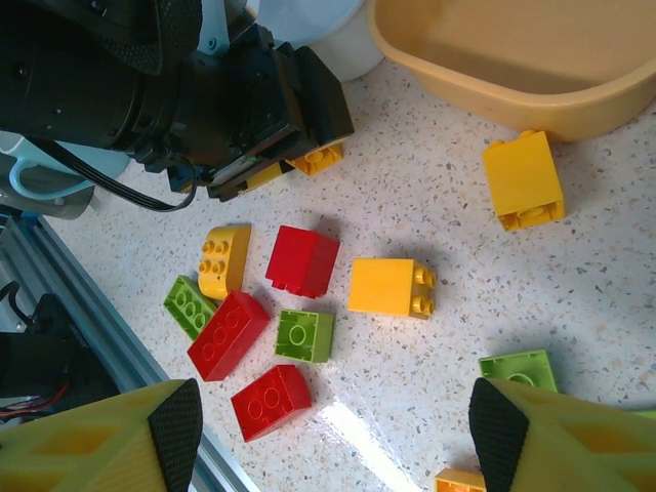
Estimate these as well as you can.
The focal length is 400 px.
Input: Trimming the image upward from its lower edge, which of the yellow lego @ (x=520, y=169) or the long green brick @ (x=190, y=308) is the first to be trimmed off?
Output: the long green brick
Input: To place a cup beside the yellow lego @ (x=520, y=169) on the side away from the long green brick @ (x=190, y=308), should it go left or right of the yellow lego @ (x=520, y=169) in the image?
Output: right
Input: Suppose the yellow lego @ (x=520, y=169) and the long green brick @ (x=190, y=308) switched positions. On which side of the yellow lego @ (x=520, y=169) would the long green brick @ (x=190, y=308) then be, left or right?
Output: right
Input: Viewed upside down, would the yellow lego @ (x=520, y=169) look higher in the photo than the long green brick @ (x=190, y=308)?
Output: no
